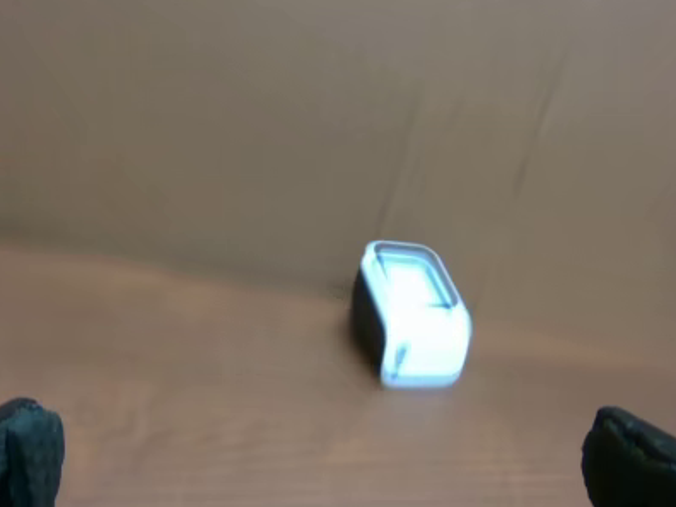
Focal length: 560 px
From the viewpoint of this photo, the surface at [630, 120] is 0.637 m away.
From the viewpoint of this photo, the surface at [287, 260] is 0.654 m away.
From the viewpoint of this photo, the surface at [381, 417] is 0.468 m away.
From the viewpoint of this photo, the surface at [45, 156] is 0.581 m away.
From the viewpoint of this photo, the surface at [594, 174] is 0.656 m away.
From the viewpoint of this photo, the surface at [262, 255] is 0.648 m away.
